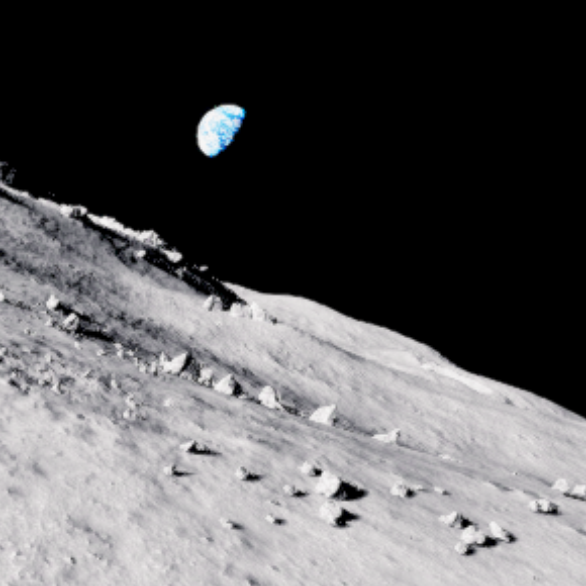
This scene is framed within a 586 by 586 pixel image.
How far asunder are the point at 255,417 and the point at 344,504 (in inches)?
321

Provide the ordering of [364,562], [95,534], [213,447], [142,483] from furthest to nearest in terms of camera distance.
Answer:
[213,447] → [142,483] → [364,562] → [95,534]

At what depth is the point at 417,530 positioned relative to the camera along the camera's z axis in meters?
13.0

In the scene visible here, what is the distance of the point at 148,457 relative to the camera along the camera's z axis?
13.3 m

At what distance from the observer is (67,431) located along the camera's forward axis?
13.6 meters

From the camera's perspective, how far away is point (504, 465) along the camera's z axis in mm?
64040

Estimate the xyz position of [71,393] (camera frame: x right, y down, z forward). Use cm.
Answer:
(-615, 284, 1708)

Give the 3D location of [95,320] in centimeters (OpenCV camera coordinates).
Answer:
(-1683, 259, 5325)

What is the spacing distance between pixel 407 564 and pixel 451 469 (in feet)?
29.6

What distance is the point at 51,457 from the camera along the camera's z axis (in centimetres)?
1179

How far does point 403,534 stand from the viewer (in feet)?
41.4

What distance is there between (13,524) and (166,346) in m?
48.0

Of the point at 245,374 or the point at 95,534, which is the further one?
the point at 245,374

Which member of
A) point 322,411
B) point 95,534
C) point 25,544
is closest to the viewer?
point 25,544

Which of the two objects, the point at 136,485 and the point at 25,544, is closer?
the point at 25,544

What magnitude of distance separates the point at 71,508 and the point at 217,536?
2450 mm

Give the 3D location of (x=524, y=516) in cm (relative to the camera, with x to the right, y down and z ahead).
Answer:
(539, 539, 1550)

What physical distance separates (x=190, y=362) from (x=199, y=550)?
24.7 m

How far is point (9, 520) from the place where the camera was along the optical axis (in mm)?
8889

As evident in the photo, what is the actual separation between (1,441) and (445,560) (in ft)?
28.7

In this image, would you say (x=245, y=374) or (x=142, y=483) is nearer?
(x=142, y=483)

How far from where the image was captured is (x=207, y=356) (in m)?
62.2

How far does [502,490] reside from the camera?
17.8 meters
